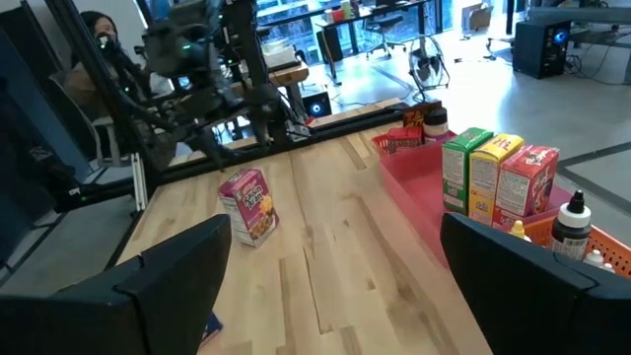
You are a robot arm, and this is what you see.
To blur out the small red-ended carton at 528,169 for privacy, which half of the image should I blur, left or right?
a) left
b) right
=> b) right
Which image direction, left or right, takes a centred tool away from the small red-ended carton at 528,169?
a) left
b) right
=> a) left
